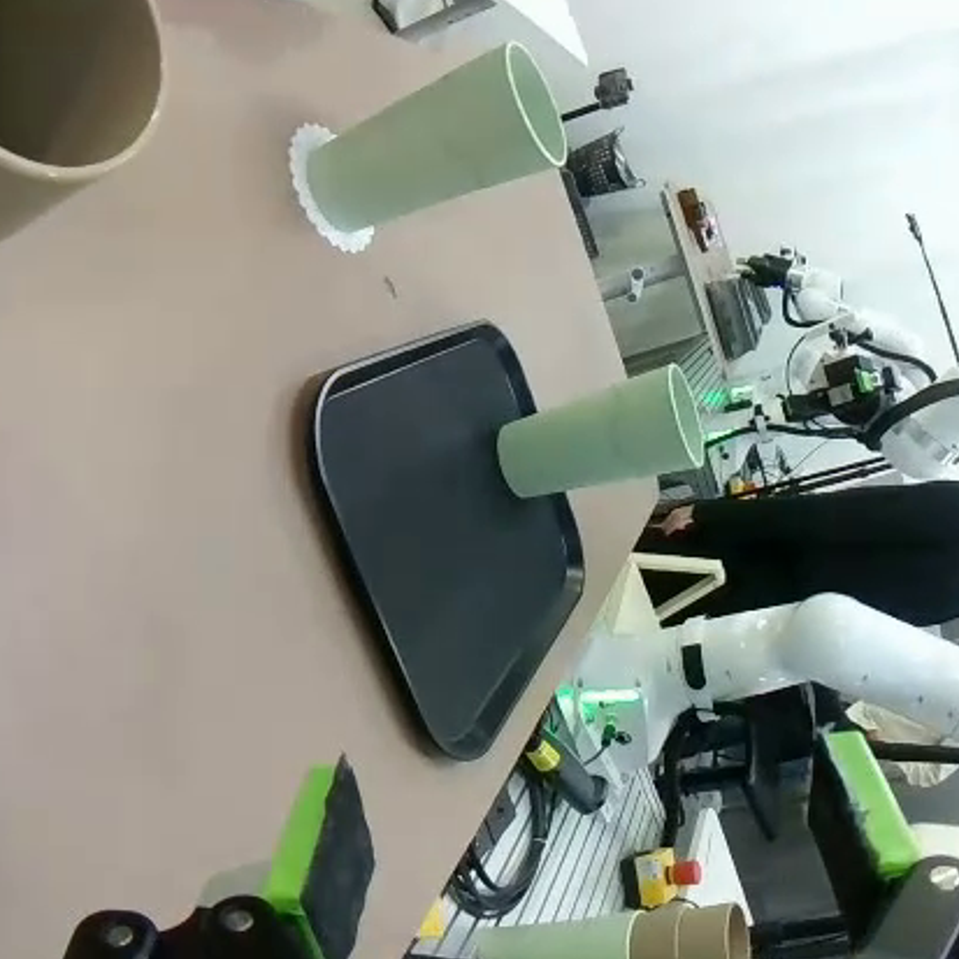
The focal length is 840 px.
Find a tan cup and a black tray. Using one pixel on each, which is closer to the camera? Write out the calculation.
Tan cup: at (10, 19), depth ≈ 16.5 cm
Black tray: at (463, 572), depth ≈ 58.8 cm
Comparison: 16.5 < 58.8
Answer: tan cup
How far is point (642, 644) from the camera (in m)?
1.078
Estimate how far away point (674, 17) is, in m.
2.695
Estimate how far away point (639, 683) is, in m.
1.045
